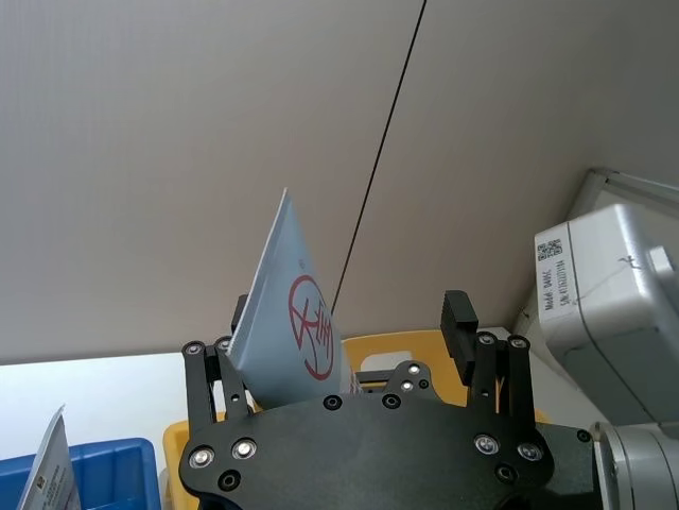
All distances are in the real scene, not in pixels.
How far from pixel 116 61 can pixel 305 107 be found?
0.192 meters

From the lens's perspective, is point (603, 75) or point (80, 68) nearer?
point (80, 68)

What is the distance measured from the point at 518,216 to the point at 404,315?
26.2 cm

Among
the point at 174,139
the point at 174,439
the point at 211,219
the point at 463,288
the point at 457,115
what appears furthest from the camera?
the point at 463,288

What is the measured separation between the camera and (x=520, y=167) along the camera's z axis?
26.22 inches

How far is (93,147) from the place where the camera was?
400 mm

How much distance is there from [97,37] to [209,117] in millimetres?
116

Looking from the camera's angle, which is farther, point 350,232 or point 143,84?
point 350,232

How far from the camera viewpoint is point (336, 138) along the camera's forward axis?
51.2 centimetres

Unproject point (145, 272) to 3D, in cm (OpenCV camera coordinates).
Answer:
(-22.4, 1.9, 48.4)

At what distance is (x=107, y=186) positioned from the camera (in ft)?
1.382

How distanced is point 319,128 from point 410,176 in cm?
16.0

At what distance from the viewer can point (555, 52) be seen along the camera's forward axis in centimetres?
57.7

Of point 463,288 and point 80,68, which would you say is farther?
point 463,288

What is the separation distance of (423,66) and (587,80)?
29.9 cm

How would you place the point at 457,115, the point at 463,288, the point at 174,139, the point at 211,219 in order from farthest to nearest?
1. the point at 463,288
2. the point at 457,115
3. the point at 211,219
4. the point at 174,139

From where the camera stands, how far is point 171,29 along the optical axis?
0.386m

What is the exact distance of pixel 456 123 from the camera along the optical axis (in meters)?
0.573

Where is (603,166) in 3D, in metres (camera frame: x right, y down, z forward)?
(0.476, -0.162, 0.744)

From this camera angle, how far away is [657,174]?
824 millimetres

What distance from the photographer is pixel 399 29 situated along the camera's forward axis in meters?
0.473

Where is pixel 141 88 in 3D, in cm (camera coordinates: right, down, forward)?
(-18.9, -16.1, 39.8)

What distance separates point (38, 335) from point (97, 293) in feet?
0.261
